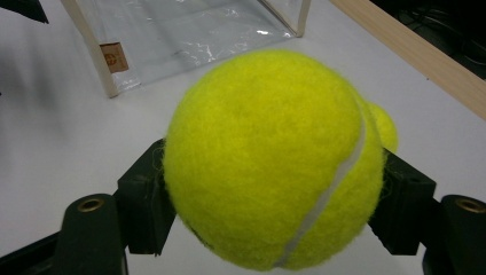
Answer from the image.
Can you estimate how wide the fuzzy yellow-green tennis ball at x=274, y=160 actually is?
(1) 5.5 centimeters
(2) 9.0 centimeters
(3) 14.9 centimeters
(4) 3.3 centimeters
1
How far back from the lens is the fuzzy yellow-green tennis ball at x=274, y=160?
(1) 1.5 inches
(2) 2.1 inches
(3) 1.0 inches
2
